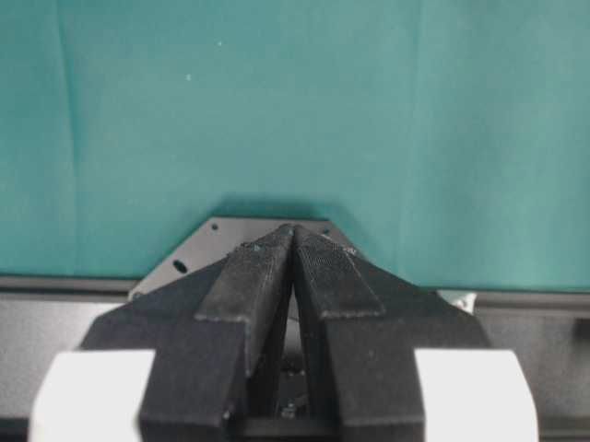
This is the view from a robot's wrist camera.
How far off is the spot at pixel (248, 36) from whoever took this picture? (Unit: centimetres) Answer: That's 43.0 centimetres.
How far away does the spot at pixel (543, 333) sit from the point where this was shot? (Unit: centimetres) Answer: Maybe 49.8 centimetres.
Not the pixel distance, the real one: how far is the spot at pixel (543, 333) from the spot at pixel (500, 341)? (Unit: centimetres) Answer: Straight line: 3.7 centimetres.
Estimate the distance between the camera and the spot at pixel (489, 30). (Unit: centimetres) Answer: Estimated at 43.1 centimetres.
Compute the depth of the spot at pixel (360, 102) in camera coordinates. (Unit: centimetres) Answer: The spot at pixel (360, 102) sits about 44.4 centimetres away.
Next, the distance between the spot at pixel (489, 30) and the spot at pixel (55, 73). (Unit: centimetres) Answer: Estimated: 32.2 centimetres.
